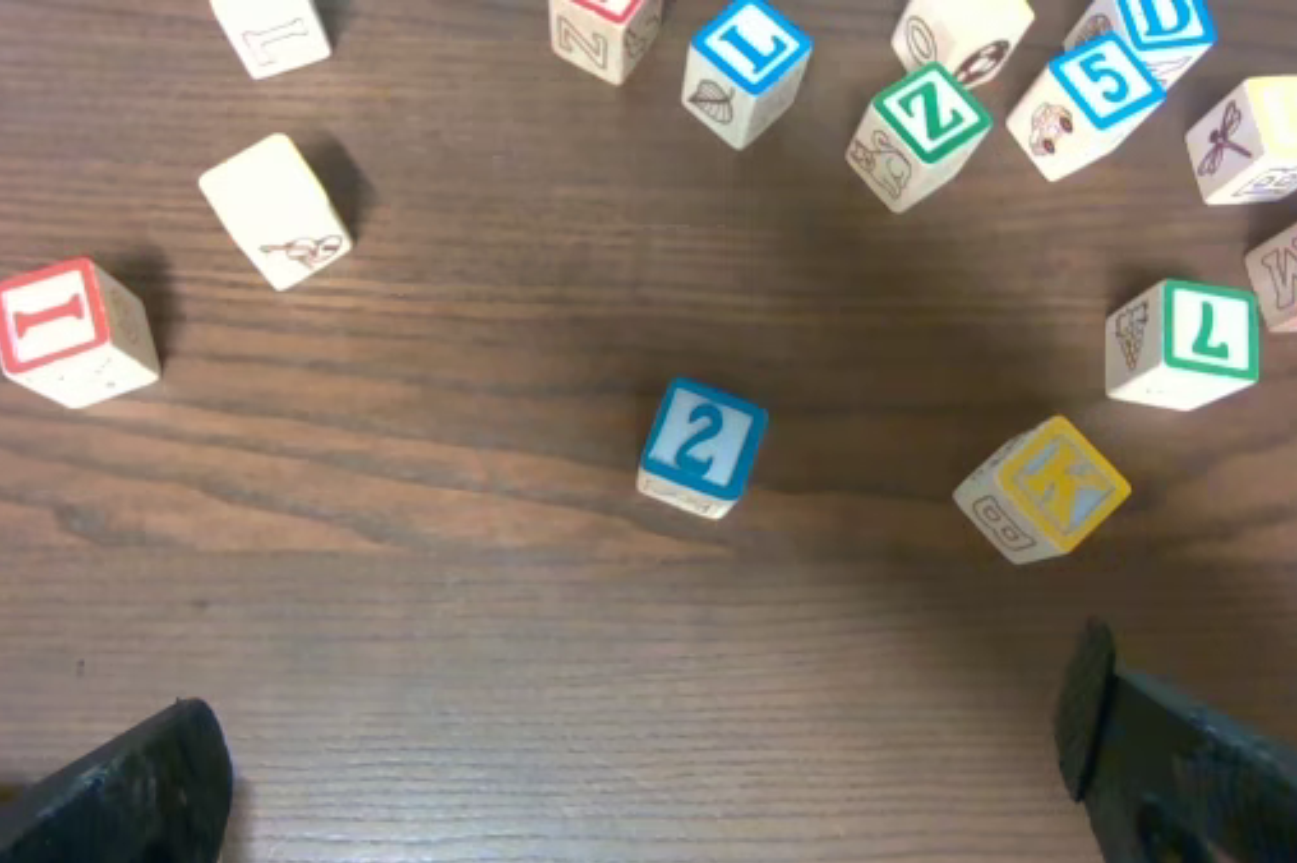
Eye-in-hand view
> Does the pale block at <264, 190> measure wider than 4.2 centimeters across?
No.
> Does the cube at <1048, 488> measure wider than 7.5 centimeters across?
No.
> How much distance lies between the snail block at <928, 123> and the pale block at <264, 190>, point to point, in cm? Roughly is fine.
21 centimeters.
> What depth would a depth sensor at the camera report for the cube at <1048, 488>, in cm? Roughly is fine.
24 centimeters.
